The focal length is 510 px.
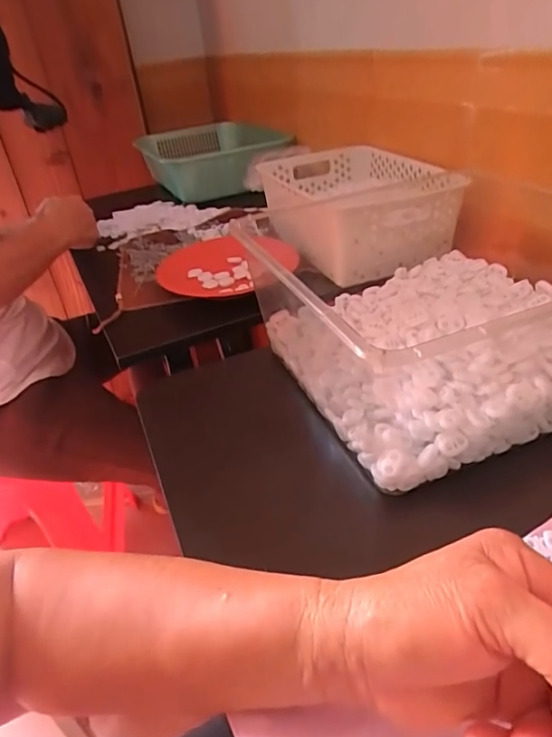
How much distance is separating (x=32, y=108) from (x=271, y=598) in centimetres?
76.5

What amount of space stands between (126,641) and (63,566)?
73mm

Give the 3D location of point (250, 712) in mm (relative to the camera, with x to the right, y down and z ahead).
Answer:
(-13, 174, 258)

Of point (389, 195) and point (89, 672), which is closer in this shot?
point (89, 672)

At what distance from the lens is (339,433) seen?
42.5 cm

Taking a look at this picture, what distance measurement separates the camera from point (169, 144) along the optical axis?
1.258 meters

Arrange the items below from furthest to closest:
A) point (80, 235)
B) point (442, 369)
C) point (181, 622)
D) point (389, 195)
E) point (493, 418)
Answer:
point (80, 235), point (389, 195), point (442, 369), point (493, 418), point (181, 622)

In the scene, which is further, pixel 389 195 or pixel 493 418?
pixel 389 195

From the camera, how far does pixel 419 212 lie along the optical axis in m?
0.651

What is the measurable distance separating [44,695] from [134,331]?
0.494 meters

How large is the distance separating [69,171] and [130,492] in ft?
2.475

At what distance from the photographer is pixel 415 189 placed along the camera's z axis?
1.951 ft

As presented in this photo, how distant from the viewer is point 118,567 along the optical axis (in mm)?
304

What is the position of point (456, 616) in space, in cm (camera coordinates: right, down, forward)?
(7.0, 9.6, 19.7)

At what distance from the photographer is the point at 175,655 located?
0.829 feet

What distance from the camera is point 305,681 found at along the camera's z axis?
0.233m

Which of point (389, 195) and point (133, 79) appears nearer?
point (389, 195)

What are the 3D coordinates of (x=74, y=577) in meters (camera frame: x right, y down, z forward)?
(-0.120, 0.124, 0.303)

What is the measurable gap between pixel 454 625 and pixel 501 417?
0.209 m

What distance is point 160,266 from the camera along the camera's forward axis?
2.433 feet

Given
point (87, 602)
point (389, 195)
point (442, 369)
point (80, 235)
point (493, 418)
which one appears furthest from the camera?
point (80, 235)

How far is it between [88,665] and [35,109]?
0.740 meters

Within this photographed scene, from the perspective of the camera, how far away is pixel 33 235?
0.667 meters
